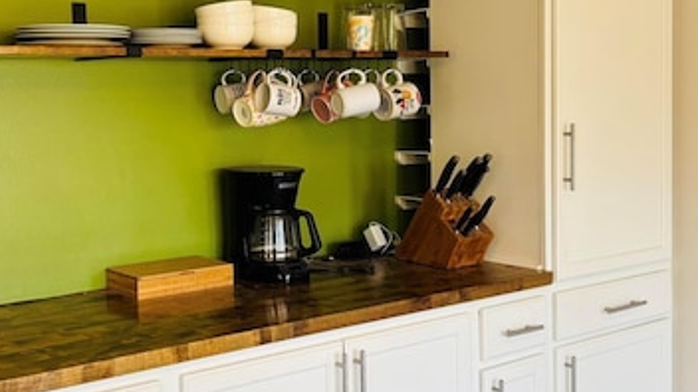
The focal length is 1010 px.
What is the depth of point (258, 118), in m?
2.582
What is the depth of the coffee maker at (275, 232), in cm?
260.0
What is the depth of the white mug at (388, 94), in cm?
279.1
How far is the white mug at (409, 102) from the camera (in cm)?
282.6
